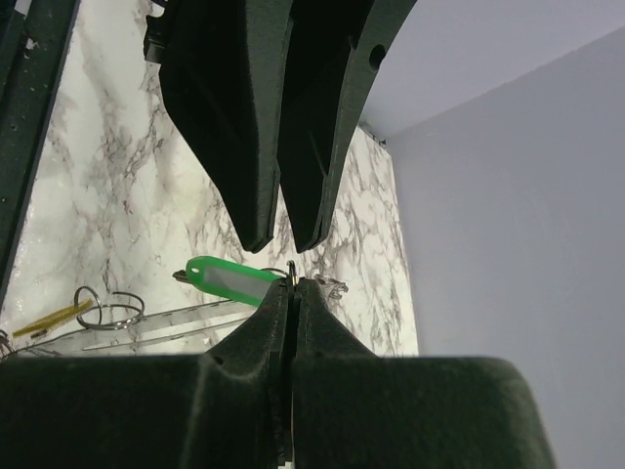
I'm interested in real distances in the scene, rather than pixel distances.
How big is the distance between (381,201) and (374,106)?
22.7 centimetres

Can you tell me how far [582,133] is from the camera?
2.330 feet

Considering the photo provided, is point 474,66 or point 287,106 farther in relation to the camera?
point 474,66

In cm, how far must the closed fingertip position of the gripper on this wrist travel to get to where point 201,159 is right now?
6.7

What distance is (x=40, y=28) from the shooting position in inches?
13.53

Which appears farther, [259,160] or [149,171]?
[149,171]

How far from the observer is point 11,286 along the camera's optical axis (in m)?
0.274

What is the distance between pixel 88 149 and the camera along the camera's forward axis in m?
0.347

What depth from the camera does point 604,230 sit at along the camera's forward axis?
0.649 meters

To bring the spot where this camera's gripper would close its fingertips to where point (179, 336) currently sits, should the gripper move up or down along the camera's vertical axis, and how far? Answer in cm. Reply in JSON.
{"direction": "down", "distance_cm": 7.7}

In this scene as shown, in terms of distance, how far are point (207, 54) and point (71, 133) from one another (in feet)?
0.872

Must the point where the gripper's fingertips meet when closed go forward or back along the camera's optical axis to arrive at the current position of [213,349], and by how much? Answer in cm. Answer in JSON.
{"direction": "back", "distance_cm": 7.0}

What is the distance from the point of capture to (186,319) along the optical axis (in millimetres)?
381

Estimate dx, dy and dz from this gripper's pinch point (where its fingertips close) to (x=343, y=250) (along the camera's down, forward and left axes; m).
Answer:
(0.003, 0.508, -0.053)

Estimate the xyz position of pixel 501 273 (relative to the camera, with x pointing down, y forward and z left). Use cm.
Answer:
(7.0, 74.0, -36.2)

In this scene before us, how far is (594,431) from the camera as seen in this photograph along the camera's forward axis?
0.591 meters

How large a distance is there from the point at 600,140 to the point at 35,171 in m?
0.847

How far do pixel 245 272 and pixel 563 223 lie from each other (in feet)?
2.353

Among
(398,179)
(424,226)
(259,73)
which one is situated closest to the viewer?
(259,73)

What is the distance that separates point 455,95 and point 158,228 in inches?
29.04

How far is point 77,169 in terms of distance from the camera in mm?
335

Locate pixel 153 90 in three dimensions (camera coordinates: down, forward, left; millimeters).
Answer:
(-164, 425, 181)

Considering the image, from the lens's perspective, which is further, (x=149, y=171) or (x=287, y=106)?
(x=149, y=171)

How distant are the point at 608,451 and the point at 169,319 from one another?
66.9cm

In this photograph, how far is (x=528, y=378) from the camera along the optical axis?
0.665 m

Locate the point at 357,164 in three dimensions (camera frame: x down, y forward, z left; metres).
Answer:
(-0.151, 0.795, -0.088)

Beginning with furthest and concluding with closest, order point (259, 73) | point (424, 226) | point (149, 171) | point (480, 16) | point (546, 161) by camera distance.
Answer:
point (424, 226) > point (546, 161) > point (480, 16) > point (149, 171) > point (259, 73)
